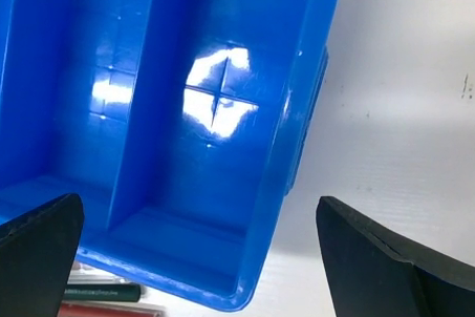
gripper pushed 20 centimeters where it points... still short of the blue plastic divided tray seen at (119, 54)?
No
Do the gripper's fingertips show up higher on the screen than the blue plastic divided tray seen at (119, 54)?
No
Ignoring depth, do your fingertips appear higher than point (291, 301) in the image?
Yes
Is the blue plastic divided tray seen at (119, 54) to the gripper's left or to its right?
Left
